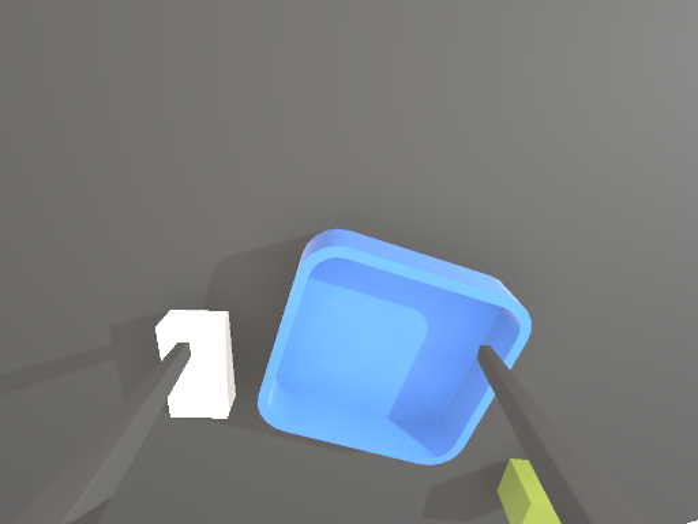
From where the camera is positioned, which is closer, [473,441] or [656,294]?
[656,294]

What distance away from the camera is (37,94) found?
0.631 feet

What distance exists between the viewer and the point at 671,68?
0.629ft

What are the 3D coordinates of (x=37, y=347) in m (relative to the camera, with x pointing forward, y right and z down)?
(0.248, -0.204, 0.056)

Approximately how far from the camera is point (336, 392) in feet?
0.856

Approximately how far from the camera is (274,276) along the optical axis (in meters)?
0.231

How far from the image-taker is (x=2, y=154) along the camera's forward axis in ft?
0.666

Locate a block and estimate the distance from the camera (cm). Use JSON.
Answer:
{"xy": [206, 365], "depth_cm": 22.9}

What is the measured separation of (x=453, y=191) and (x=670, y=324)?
175mm

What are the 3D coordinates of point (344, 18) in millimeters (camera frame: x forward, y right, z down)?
(182, -2, -117)

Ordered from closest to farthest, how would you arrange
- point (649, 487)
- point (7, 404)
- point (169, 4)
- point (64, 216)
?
point (169, 4)
point (64, 216)
point (7, 404)
point (649, 487)

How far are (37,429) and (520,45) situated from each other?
395 mm

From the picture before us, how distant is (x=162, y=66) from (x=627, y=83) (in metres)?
0.236

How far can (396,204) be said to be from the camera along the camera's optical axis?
0.216 meters

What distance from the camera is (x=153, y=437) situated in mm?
278

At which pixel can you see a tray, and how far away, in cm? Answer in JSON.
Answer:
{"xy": [387, 348], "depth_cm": 24.8}

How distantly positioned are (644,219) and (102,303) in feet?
1.087

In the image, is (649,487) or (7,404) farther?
(649,487)

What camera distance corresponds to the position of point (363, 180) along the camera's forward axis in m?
0.211
